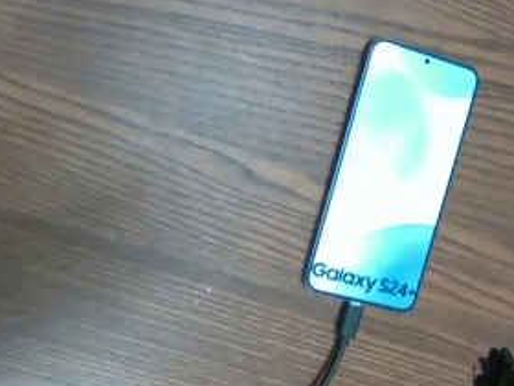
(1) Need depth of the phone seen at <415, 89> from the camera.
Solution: Looks like 361 mm.
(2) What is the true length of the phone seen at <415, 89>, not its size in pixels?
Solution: It's 157 mm long.
